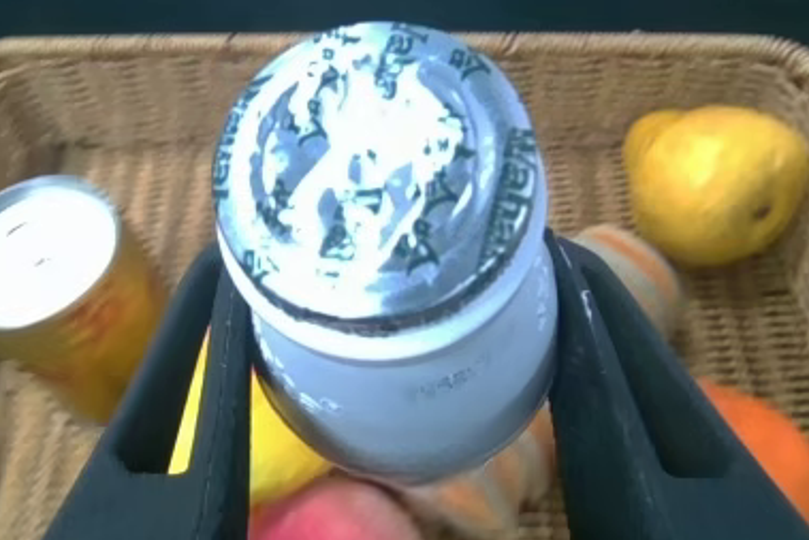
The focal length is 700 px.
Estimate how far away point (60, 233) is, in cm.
23.4
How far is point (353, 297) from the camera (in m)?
0.080
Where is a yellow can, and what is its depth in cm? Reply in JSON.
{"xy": [52, 289], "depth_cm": 22.4}
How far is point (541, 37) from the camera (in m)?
0.326
